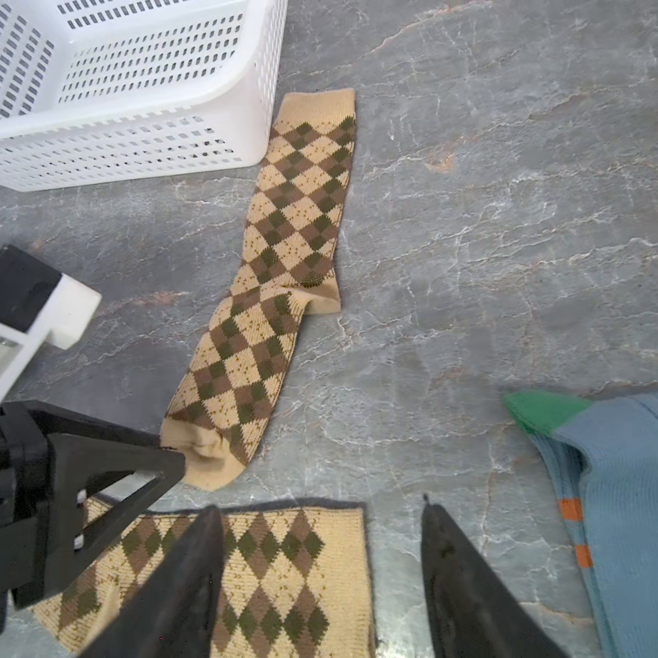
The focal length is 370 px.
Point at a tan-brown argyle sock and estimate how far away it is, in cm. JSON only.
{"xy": [223, 403], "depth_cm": 25.6}
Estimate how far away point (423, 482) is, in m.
0.218
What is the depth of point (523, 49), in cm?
28.9
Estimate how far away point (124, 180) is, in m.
0.353
